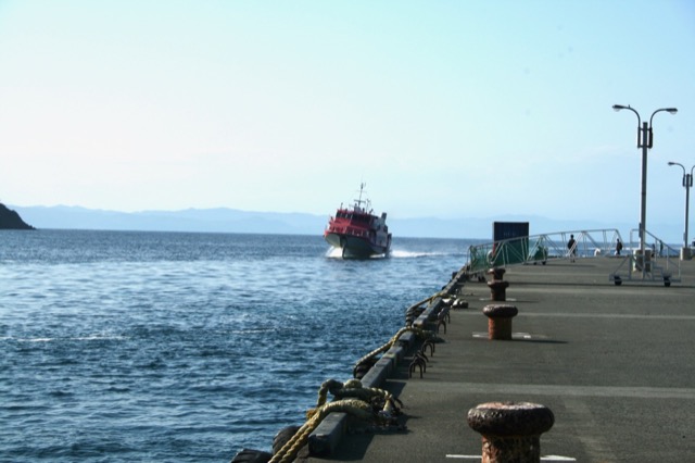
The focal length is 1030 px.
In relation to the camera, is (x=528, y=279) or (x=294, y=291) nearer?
(x=528, y=279)

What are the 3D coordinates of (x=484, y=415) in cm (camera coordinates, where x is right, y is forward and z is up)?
(97, 727, -130)

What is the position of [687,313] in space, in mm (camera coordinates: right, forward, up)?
(7857, 23750, -1892)

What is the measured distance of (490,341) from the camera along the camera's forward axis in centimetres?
1730

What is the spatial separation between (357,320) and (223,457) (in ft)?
63.4

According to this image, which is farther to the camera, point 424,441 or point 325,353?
point 325,353

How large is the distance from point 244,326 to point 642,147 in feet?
58.0

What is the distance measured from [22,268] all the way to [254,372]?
2460 inches

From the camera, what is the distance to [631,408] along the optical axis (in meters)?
11.4

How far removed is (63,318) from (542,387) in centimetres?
2455

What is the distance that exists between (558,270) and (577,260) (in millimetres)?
13749

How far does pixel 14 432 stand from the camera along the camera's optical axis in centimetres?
1554

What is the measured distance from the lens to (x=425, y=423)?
34.3 feet

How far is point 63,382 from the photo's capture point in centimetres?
2003

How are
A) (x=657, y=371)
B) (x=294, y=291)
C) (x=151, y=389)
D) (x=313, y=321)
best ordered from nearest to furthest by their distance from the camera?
(x=657, y=371) < (x=151, y=389) < (x=313, y=321) < (x=294, y=291)

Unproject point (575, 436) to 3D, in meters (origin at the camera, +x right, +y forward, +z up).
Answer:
(2.18, 9.86, -1.96)

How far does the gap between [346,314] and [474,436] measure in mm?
25858

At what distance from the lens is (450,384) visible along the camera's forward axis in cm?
1288

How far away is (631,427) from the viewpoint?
10320 mm

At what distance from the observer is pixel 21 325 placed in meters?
31.6

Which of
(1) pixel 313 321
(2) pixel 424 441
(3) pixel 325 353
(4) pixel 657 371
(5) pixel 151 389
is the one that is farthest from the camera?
(1) pixel 313 321

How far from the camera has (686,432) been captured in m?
10.1

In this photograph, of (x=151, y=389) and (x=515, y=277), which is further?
(x=515, y=277)
